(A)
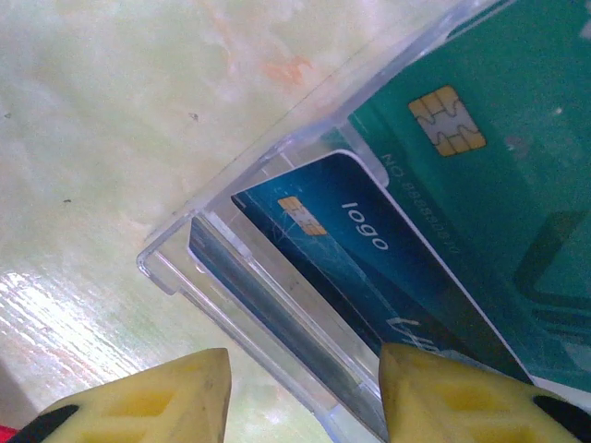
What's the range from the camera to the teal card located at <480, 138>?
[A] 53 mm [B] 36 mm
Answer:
[A] 53 mm
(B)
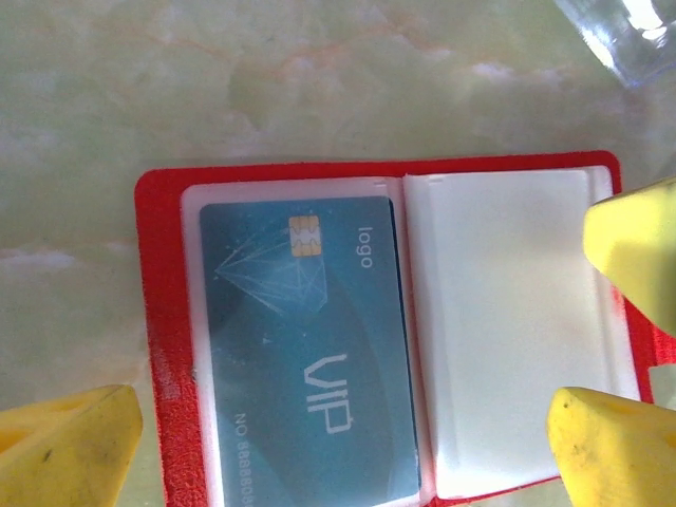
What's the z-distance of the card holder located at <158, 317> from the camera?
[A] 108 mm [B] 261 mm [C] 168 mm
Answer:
[A] 108 mm
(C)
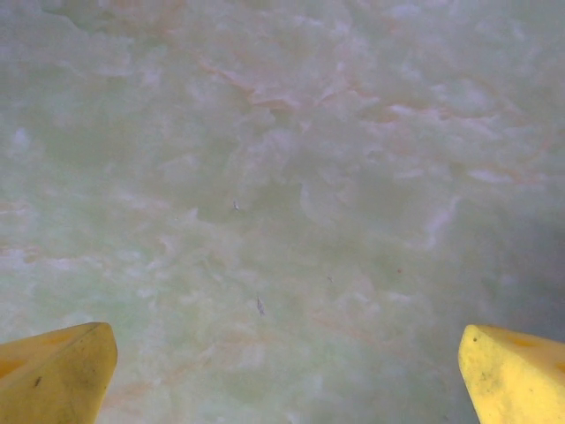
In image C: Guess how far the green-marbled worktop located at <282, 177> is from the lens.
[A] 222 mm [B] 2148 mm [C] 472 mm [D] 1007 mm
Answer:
[A] 222 mm
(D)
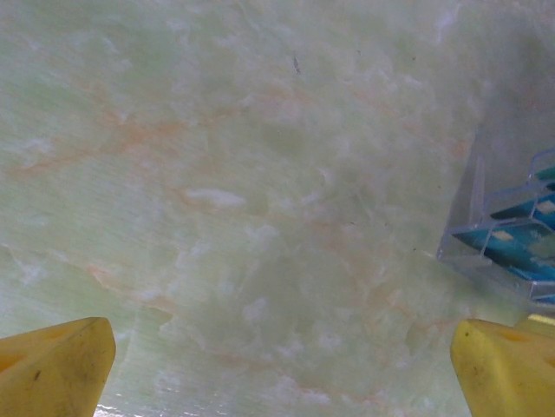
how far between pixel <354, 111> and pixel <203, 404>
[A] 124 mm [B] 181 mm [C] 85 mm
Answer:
[B] 181 mm
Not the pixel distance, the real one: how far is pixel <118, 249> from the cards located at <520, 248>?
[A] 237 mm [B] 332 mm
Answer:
[A] 237 mm
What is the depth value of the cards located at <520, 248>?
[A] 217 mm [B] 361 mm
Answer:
[A] 217 mm
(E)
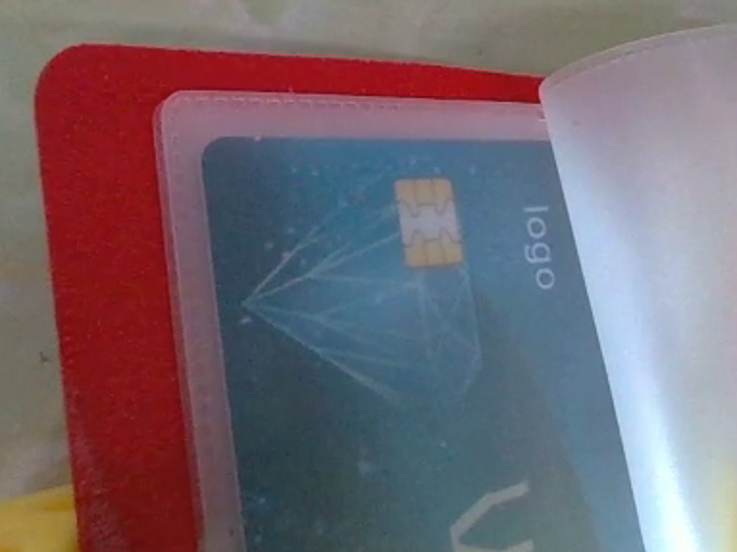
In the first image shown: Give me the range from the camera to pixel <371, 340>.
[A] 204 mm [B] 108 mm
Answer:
[B] 108 mm
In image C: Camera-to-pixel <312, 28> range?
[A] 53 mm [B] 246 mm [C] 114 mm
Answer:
[B] 246 mm
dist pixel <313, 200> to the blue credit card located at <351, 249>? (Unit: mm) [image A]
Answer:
13 mm
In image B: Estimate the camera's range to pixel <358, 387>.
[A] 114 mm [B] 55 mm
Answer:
[A] 114 mm
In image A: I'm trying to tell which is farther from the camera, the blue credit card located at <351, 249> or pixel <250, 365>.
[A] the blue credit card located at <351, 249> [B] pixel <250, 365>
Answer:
[B] pixel <250, 365>
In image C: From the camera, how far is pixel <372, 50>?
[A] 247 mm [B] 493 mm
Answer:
[A] 247 mm
